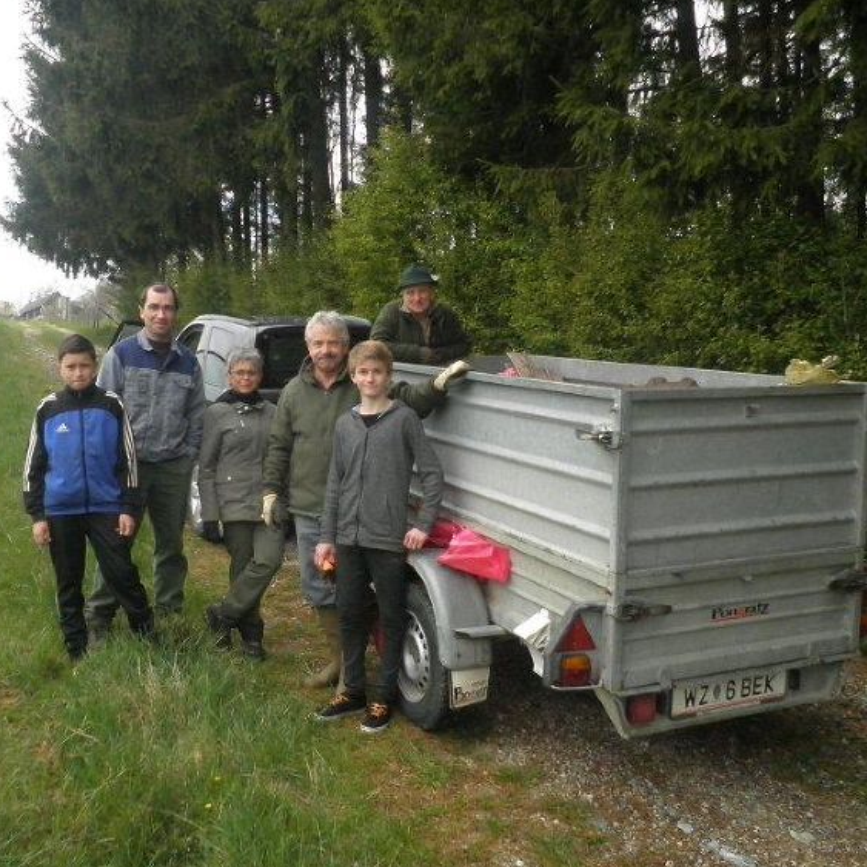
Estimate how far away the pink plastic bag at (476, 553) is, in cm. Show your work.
Edge pixels: (432, 536), (512, 571)
Actual size ≈ 38.1 cm
Size in the image = √((512 − 432)² + (571 − 536)²) = 87 px
Focal length ≈ 920 px
Distance = focal length × actual size / size in the image = 920 × 38.1 / 87 = 402.9 cm
